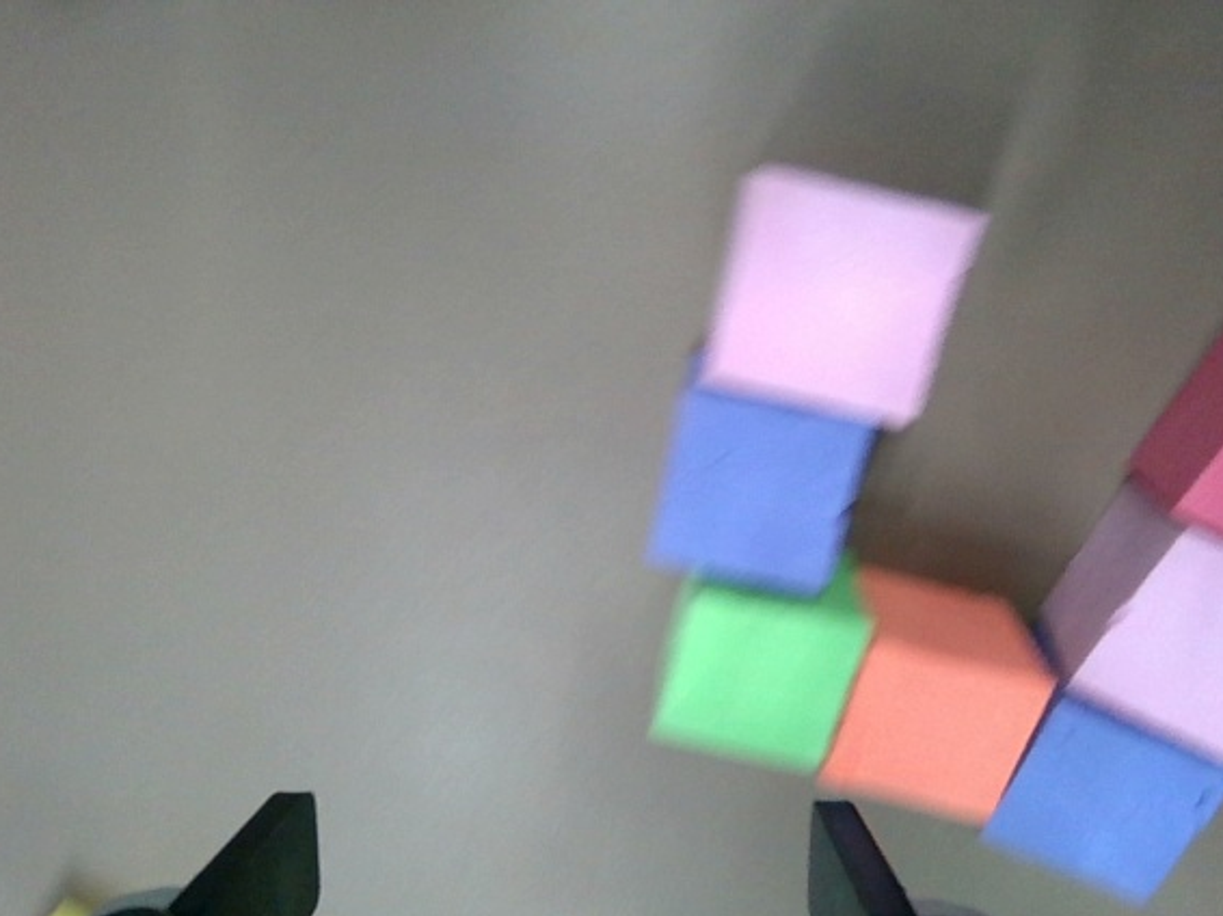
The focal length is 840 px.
<question>In a mirror-image copy of the picture, is the pink cube at (1219, 459) farther right than the pink block at (843, 271)?</question>
<answer>No</answer>
<question>With 12 o'clock as straight ahead, which is closer to the direction of the pink block at (843, 271) for a viewer in front of the camera looking back at it: 9 o'clock or 3 o'clock?</question>
<answer>9 o'clock</answer>
<question>In a top-to-bottom list of what's in the photo, would the pink cube at (1219, 459) be placed after the pink block at (843, 271)?</question>
<answer>Yes</answer>
